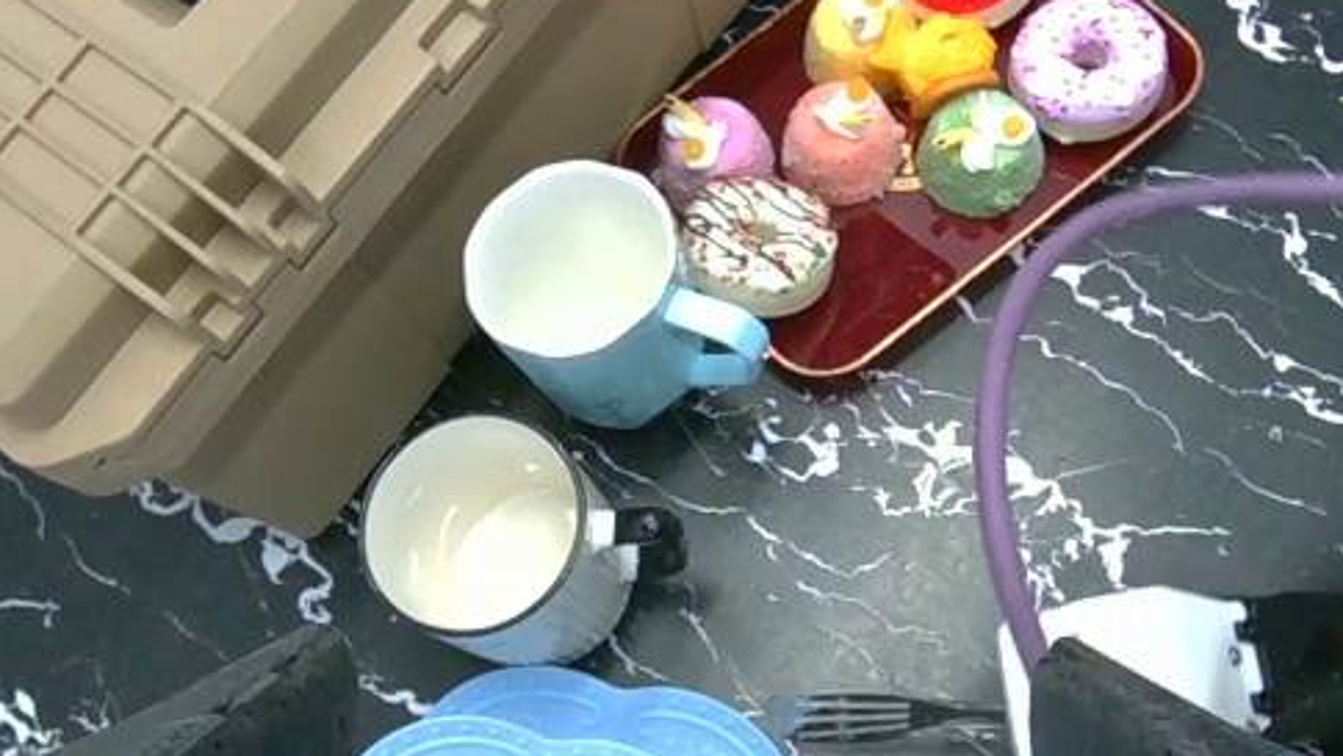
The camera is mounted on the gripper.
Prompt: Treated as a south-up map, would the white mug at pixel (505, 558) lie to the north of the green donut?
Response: Yes

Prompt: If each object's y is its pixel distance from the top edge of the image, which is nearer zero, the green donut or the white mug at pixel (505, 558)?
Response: The green donut

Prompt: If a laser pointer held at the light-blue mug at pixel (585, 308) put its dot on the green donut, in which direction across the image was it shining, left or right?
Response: Right

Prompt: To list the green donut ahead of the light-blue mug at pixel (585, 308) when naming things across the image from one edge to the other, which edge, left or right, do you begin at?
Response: Right

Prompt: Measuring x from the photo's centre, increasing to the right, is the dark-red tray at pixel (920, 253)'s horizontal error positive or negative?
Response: Positive

